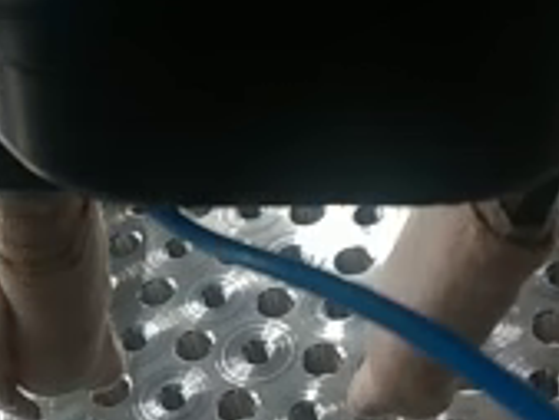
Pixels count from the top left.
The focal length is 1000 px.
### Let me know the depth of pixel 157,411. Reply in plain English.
The z-distance from the camera to pixel 157,411 is 20.0 centimeters.

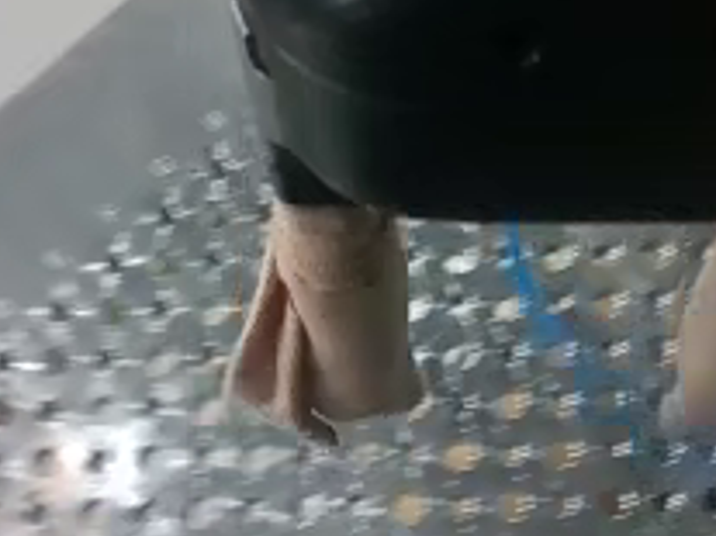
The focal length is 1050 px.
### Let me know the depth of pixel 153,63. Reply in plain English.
The z-distance from the camera to pixel 153,63 is 33.3 centimeters.

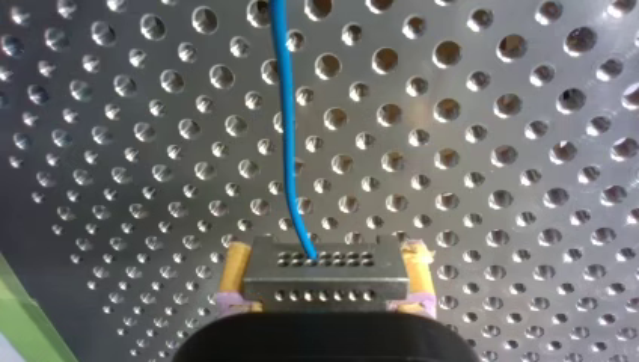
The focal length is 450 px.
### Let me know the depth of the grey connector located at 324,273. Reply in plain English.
The z-distance from the camera to the grey connector located at 324,273 is 11.6 centimeters.

